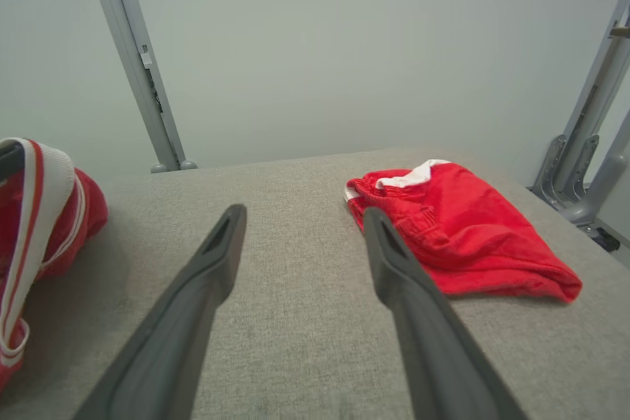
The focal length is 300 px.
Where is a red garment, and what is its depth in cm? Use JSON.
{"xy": [479, 248], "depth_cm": 22.2}
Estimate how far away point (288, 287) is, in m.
0.24
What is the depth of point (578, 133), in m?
0.74
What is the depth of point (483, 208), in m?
0.27
